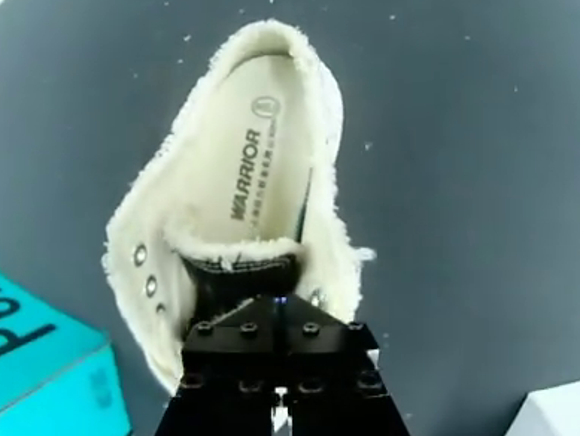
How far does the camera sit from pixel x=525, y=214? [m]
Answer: Estimated at 0.167 m.
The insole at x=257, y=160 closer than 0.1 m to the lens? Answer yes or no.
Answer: No
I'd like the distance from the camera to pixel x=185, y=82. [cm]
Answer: Roughly 19.8 cm from the viewpoint.
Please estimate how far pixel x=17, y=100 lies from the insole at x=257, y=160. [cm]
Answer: Best guess: 32.0 cm.
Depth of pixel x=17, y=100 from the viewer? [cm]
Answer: I'd estimate 24.2 cm.
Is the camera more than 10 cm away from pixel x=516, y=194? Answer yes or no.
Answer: Yes
